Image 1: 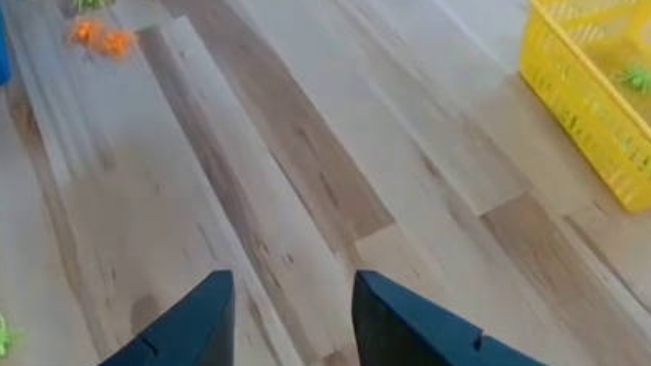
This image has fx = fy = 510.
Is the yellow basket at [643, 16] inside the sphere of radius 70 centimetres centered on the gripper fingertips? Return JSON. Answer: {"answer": true}
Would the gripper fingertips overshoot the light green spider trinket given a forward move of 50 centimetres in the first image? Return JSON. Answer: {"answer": true}
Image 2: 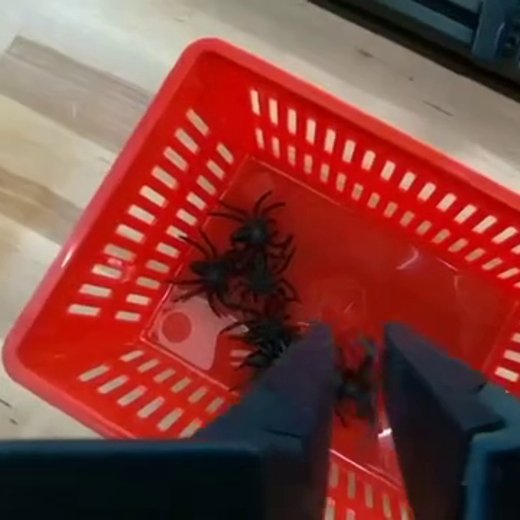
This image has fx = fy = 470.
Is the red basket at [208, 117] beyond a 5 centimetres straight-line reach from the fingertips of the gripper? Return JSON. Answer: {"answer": true}
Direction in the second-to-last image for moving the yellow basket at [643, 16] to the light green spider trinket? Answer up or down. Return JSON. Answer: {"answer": "down"}
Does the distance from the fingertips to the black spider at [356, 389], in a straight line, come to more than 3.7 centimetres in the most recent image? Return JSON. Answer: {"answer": true}
